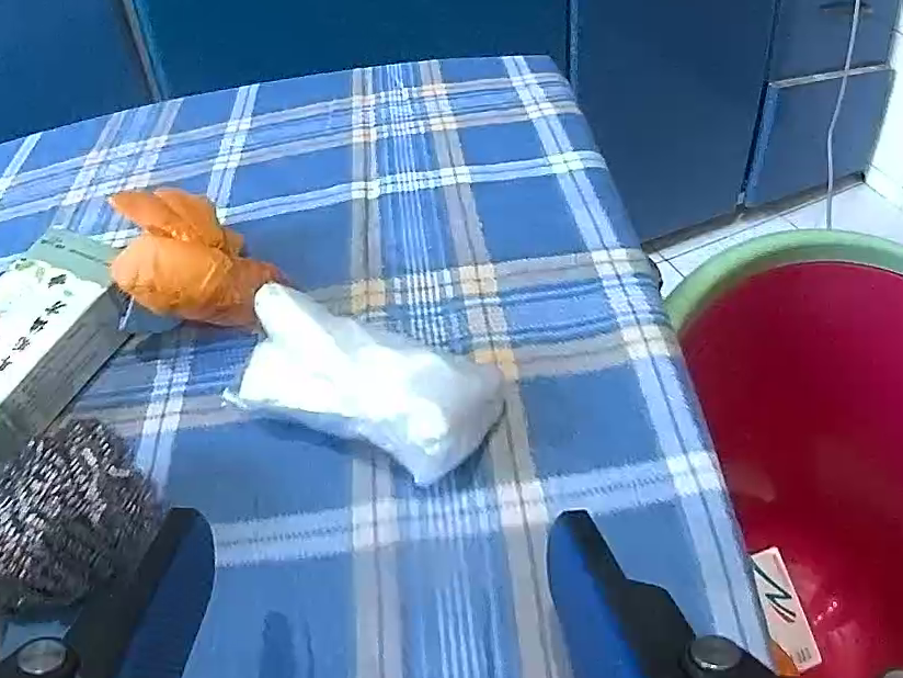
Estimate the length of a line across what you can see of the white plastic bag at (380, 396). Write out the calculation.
Real span ≈ 6.9 cm
Edge pixels: (256, 347), (485, 438)
Span in pixels = √((485 − 256)² + (438 − 347)²) = 246 px
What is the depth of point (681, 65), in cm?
78.5
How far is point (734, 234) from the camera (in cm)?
103.6
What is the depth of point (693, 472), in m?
0.16
